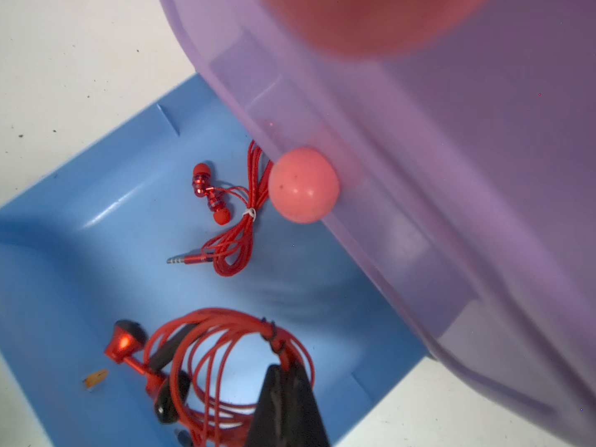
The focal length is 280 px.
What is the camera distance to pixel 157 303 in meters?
0.184

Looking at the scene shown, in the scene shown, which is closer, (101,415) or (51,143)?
(101,415)

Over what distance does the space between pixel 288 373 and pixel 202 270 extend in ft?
0.400

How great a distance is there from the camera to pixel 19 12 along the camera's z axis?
20.9cm

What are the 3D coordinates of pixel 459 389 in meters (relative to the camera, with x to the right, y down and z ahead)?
(0.111, 0.106, 0.202)

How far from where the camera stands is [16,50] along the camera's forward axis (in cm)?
20.3

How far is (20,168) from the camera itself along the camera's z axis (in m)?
0.188

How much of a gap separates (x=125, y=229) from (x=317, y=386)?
0.165 metres

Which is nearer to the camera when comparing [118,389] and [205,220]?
[118,389]

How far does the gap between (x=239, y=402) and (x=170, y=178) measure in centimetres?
15.1

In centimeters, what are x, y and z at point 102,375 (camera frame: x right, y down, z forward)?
(-11.1, 8.0, 15.1)

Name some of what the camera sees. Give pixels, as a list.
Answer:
- purple drawer (482, 187)

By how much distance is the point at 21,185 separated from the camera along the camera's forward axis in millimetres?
187

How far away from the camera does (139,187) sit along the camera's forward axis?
7.75 inches

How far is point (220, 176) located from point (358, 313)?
13.5 cm

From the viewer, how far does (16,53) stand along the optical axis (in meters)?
0.203

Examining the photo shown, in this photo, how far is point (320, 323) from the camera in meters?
0.196
